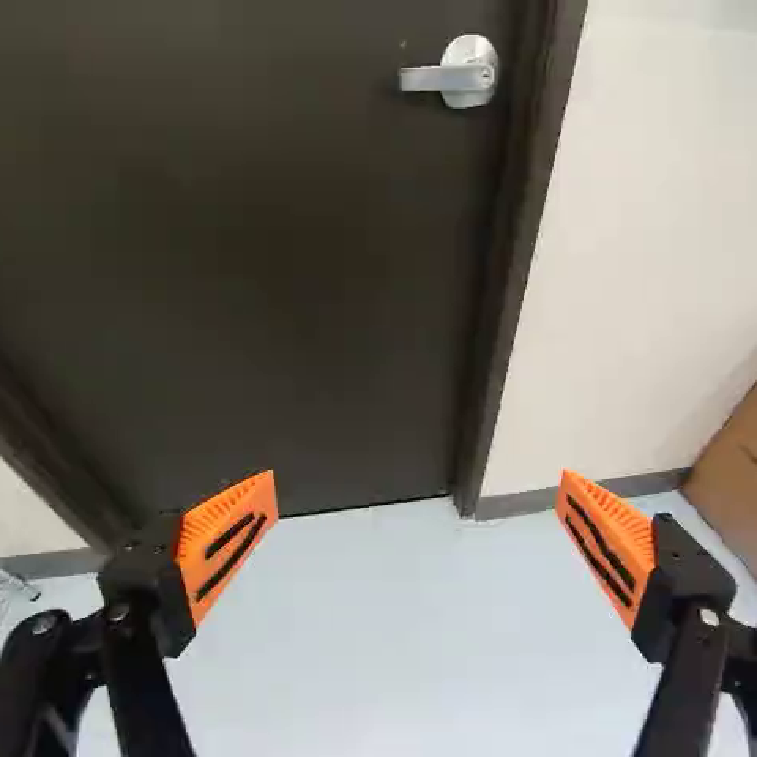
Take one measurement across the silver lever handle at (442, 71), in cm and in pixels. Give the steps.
True span ~ 12.1 cm
Edge pixels: (399, 71), (497, 71)
Span in pixels = 497 - 399 = 98 px
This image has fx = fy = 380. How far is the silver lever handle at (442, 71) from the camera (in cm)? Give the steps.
Distance from the camera = focal length * true span / span in pixels = 380 * 12.1 / 98 = 46.9 cm
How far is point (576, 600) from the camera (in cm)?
90.3
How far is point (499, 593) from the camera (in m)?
0.912
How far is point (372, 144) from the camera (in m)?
0.545
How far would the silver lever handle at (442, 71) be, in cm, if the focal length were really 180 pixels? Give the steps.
Distance from the camera = focal length * true span / span in pixels = 180 * 12.1 / 98 = 22.2 cm
